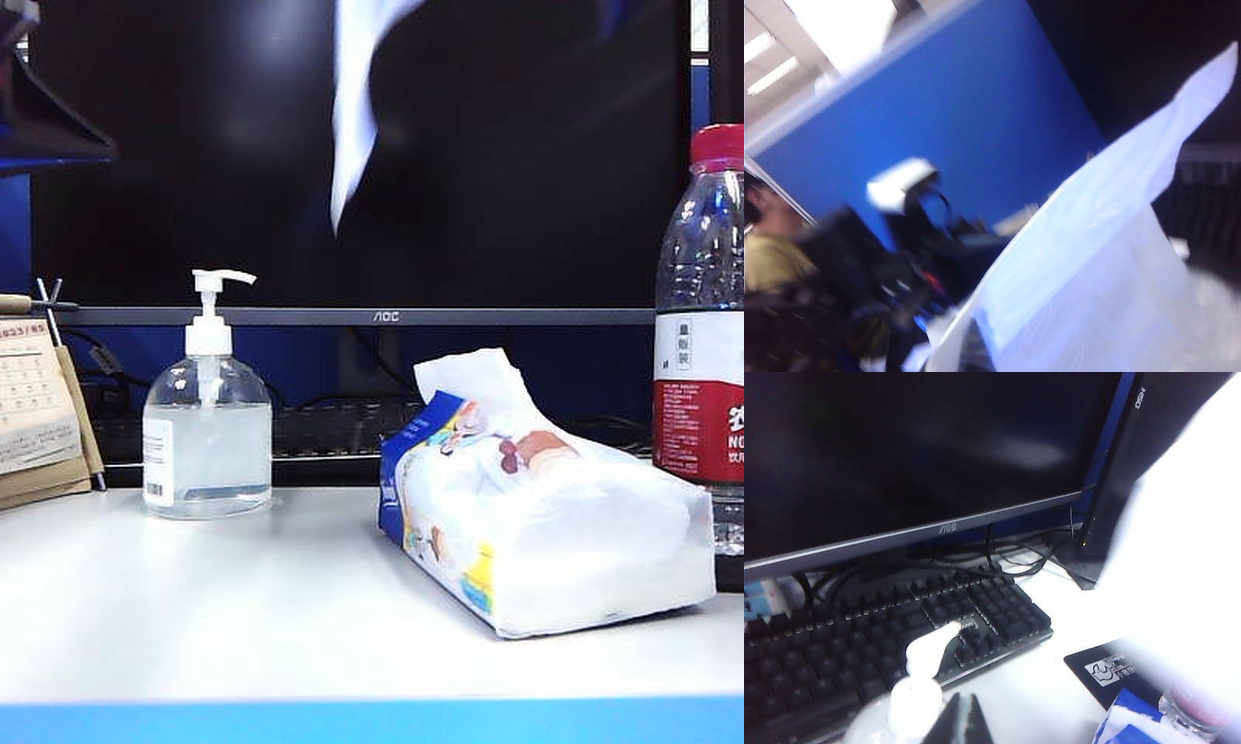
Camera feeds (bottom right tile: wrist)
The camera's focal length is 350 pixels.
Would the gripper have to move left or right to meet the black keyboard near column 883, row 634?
left
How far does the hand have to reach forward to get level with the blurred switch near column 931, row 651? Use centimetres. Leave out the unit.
8.1
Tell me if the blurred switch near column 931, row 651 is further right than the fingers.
Nope
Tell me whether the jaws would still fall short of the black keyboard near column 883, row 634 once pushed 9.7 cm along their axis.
Yep
